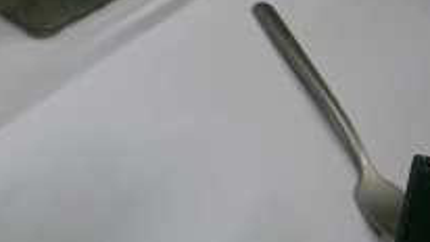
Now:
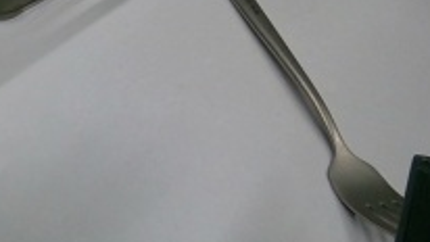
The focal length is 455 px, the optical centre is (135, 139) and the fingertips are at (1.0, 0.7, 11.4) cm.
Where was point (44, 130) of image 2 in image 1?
[81, 143]
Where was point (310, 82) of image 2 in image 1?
[338, 104]
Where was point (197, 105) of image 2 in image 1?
[227, 123]
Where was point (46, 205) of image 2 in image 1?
[81, 214]
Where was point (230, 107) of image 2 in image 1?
[259, 126]
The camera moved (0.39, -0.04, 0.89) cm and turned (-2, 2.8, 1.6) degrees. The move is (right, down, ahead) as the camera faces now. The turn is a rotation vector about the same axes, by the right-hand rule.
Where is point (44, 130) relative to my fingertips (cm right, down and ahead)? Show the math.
In image 1: (81, 143)
Lens distortion: small
With the camera's turn undone = (81, 143) rotated by (2, -2.8, -1.6) degrees = (58, 129)
Shift in x = 58 - 44 = 14 px
Pixels from centre = 58 - 135 = -77 px
Depth = (focal length * move right - pixels from centre * move ahead) / shift = (455 * 0.39 - (-77) * 0.89) / 14 = (177.45 - (-68.53)) / 14 = 245.98 / 14 = 17.6 cm
Right of the camera = (x - centre x) * depth / focal length = (44 - 135) * 17.6 / 455 = -3.5 cm
Down from the camera = (y - centre y) * depth / focal length = (130 - 139) * 17.6 / 455 = -0.3 cm
Offset = (right, down, depth) - fingertips = (-3.5, -0.3, 17.6) - (1.0, 0.7, 11.4) = (-4.5, -1.0, 6.2) cm
If I closed now, would that point be between the fingertips? no
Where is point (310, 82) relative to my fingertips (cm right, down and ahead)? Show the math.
In image 1: (338, 104)
Lens distortion: small
With the camera's turn undone = (338, 104) rotated by (2, -2.8, -1.6) degrees = (311, 84)
Shift in y = 84 - 82 = 2 px, too small to triangulate
Estimated depth ~ 20.9 cm
Right of the camera = (x - centre x) * depth / focal length = (310 - 135) * 20.9 / 455 = 8.0 cm
Down from the camera = (y - centre y) * depth / focal length = (82 - 139) * 20.9 / 455 = -2.6 cm
Offset = (right, down, depth) - fingertips = (8.0, -2.6, 20.9) - (1.0, 0.7, 11.4) = (7.0, -3.3, 9.5) cm
If I closed now, would that point be between the fingertips? no
